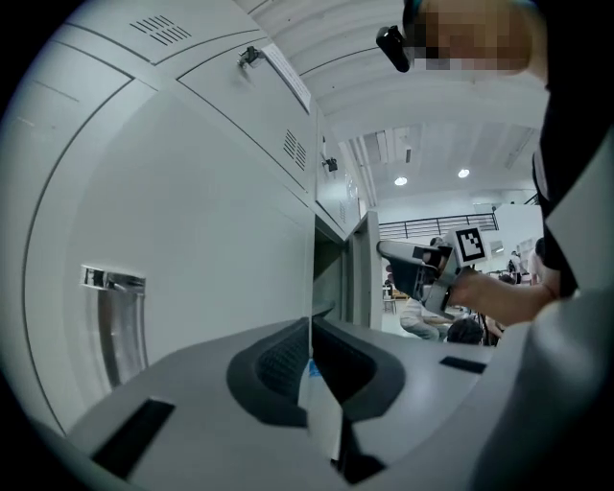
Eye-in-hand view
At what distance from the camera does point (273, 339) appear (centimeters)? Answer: approx. 7.2 centimeters
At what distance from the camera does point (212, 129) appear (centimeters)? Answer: approx. 10.7 centimeters
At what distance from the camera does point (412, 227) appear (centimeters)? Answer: approx. 539.7 centimeters
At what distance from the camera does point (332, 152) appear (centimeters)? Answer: approx. 47.4 centimeters
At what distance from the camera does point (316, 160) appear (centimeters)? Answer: approx. 33.0 centimeters
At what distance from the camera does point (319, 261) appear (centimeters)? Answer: approx. 57.4 centimeters
